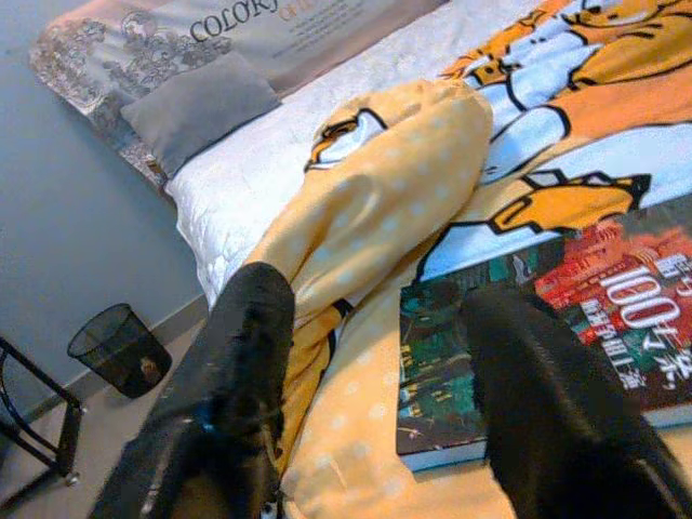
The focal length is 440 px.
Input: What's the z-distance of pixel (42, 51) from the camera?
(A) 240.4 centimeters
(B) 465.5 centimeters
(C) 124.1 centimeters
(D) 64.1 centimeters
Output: (C)
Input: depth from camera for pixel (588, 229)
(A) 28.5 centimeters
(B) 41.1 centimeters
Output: (A)
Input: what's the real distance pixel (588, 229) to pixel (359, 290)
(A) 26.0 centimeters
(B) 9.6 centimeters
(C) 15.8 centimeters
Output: (C)
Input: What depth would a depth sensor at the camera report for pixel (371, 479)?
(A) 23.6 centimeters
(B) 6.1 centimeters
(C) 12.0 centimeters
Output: (A)
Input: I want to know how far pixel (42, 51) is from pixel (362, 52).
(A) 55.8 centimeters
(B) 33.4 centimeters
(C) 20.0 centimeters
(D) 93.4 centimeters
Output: (D)
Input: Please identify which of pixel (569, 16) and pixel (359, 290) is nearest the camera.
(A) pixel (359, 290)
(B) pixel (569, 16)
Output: (A)
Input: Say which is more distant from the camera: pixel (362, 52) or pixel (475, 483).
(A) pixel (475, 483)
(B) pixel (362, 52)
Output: (B)
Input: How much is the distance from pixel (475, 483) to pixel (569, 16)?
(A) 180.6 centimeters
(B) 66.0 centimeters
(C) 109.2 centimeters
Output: (B)
